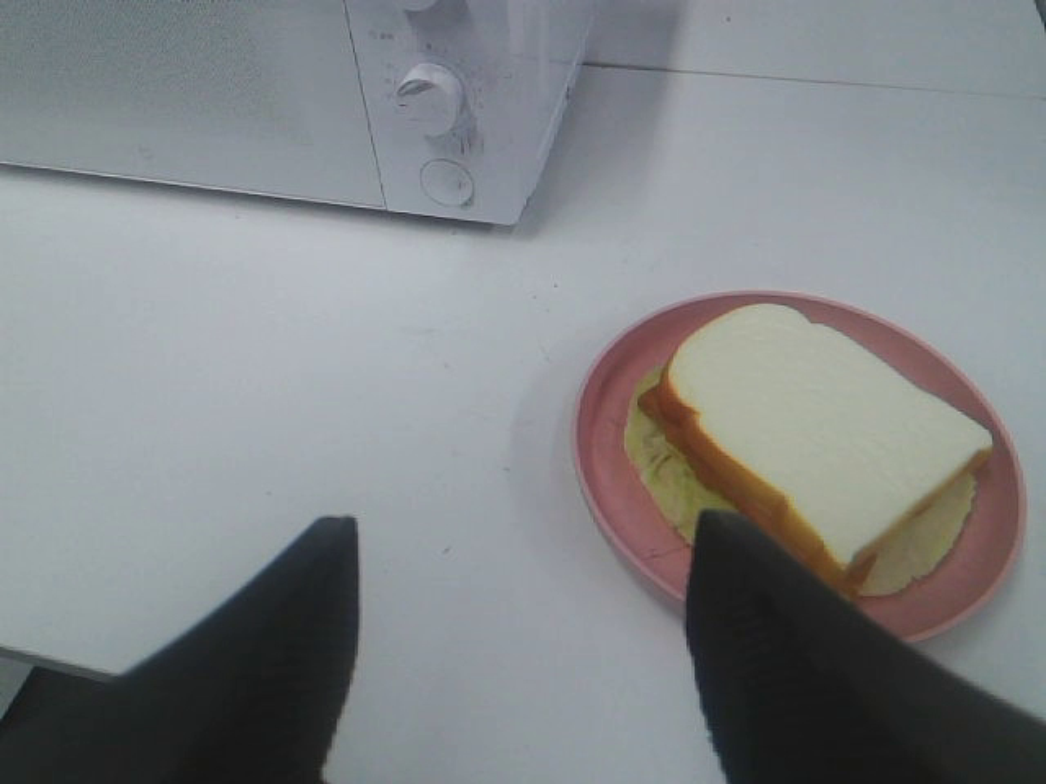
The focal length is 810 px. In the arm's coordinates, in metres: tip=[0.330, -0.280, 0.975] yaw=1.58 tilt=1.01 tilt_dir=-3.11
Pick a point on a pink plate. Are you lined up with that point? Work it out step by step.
Pink plate: at (938, 600)
Where the gripper would land if lowered straight down: below the picture
Offset right in the picture: about 0.177 m
Offset up in the picture: about 0.083 m
Picture right, in the arm's axes = (cos(yaw), sin(yaw)) = (cos(1.58), sin(1.58)) = (-0.009, 1.000)
Picture up, in the arm's axes = (-sin(yaw), cos(yaw)) = (-1.000, -0.009)
Move = offset right * picture right + offset up * picture up = 0.177 * (-0.009, 1.000) + 0.083 * (-1.000, -0.009) = (-0.085, 0.176) m
New position = tip + move = (0.330, -0.280) + (-0.085, 0.176) = (0.245, -0.104) m
Length of the move = sqrt((-0.085)^2 + 0.176^2) = 0.195 m
Lined up (within 0.02 m)? 0.195 >= 0.02, so no
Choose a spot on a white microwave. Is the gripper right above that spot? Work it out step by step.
White microwave: at (419, 106)
Where the gripper would land if lowered straight down: below the picture
Offset right in the picture: about -0.057 m
Offset up in the picture: about 0.352 m
Picture right, in the arm's axes = (cos(yaw), sin(yaw)) = (cos(1.58), sin(1.58)) = (-0.009, 1.000)
Picture up, in the arm's axes = (-sin(yaw), cos(yaw)) = (-1.000, -0.009)
Move = offset right * picture right + offset up * picture up = -0.057 * (-0.009, 1.000) + 0.352 * (-1.000, -0.009) = (-0.351, -0.060) m
New position = tip + move = (0.330, -0.280) + (-0.351, -0.060) = (-0.021, -0.340) m
Length of the move = sqrt((-0.351)^2 + (-0.060)^2) = 0.356 m
Lined up (within 0.02 m)? 0.356 >= 0.02, so no
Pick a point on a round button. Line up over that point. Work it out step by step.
Round button: at (448, 187)
Where the gripper would land if lowered straight down: below the picture
Offset right in the picture: about -0.047 m
Offset up in the picture: about 0.361 m
Picture right, in the arm's axes = (cos(yaw), sin(yaw)) = (cos(1.58), sin(1.58)) = (-0.009, 1.000)
Picture up, in the arm's axes = (-sin(yaw), cos(yaw)) = (-1.000, -0.009)
Move = offset right * picture right + offset up * picture up = -0.047 * (-0.009, 1.000) + 0.361 * (-1.000, -0.009) = (-0.361, -0.050) m
New position = tip + move = (0.330, -0.280) + (-0.361, -0.050) = (-0.031, -0.330) m
Length of the move = sqrt((-0.361)^2 + (-0.050)^2) = 0.364 m
Lined up before moving (within 0.02 m)? 0.364 >= 0.02, so no
